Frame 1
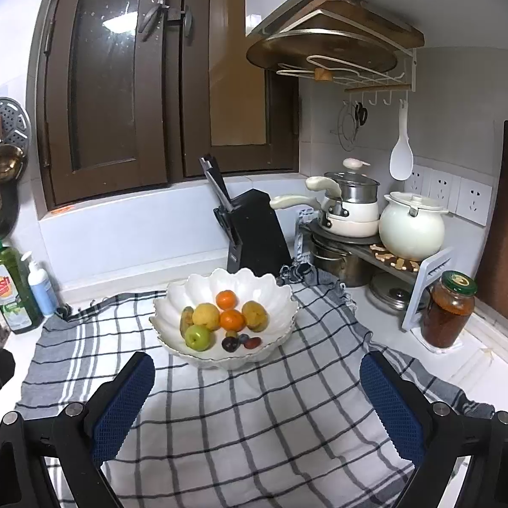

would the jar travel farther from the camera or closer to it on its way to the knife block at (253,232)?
Farther.

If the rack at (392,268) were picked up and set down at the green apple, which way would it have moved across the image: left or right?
Left.

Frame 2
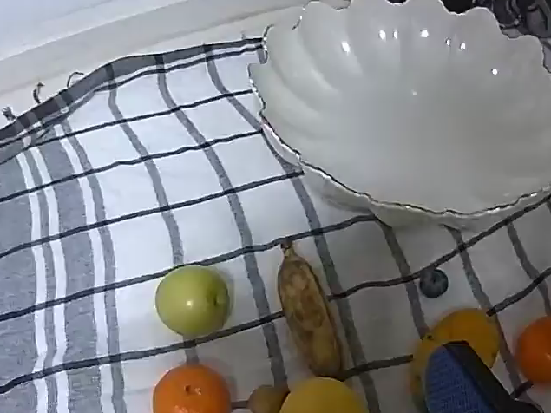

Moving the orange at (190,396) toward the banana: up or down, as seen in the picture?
Up.

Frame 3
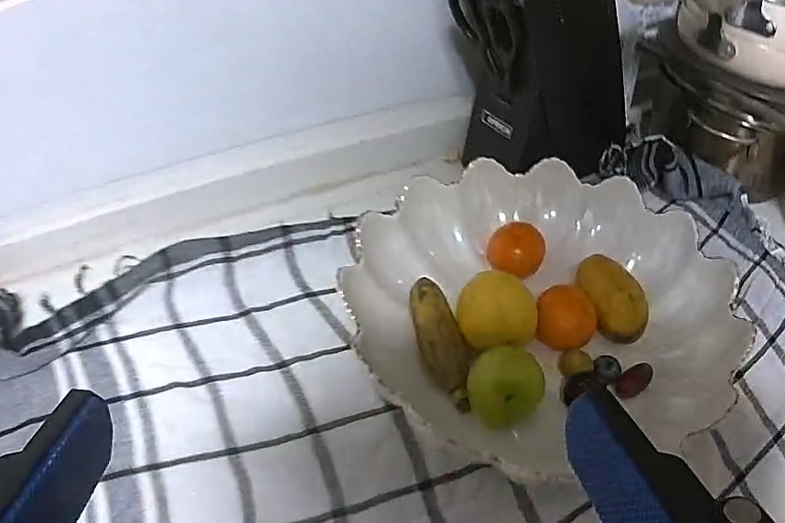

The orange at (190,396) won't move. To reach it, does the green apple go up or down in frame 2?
Down.

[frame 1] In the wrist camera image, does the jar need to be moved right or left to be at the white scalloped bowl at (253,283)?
Left.

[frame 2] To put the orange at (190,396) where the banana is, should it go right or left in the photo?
Right.

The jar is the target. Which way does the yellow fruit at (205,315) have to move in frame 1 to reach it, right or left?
Right.

